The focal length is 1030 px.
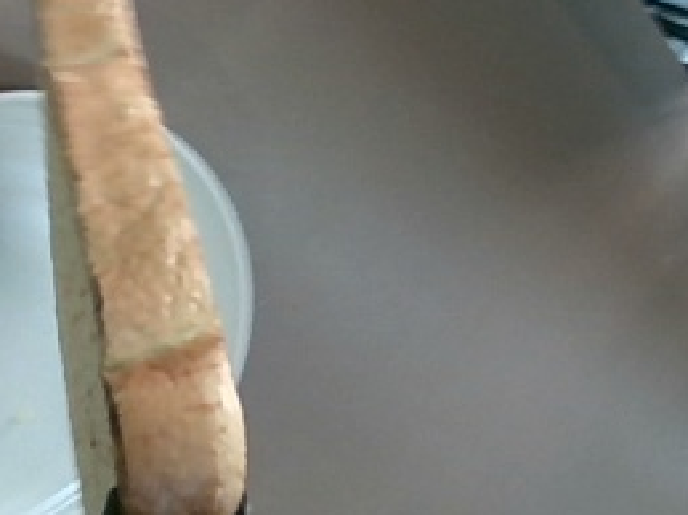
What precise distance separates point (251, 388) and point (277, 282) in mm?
51

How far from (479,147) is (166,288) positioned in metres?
0.38

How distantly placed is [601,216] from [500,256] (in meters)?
0.08

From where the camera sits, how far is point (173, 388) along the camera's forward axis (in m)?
0.14

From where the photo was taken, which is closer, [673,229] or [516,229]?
[516,229]

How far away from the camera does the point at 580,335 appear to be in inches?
24.91

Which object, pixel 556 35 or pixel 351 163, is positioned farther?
pixel 556 35

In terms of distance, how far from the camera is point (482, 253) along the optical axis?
543 mm

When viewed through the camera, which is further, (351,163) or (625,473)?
(625,473)

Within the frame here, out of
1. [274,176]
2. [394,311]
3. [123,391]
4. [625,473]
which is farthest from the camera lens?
[625,473]

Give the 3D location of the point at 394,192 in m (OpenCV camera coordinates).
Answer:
(0.023, -0.031, 0.483)

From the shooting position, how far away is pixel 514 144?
1.733 ft

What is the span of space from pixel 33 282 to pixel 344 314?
0.17 meters

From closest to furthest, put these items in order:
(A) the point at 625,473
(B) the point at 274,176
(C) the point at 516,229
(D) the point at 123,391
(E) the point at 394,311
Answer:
(D) the point at 123,391
(B) the point at 274,176
(E) the point at 394,311
(C) the point at 516,229
(A) the point at 625,473

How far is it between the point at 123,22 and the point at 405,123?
298 mm

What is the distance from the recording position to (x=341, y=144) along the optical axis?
45.0 centimetres

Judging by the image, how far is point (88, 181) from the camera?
160 mm

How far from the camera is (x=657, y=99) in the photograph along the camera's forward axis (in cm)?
59.8

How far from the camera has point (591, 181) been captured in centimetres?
58.3

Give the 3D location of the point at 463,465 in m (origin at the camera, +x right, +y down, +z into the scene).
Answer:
(0.065, 0.116, 0.600)

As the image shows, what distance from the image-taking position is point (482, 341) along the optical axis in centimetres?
57.0

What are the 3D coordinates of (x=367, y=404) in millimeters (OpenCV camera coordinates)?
(11, 72, 526)

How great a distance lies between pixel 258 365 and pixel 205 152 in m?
0.11
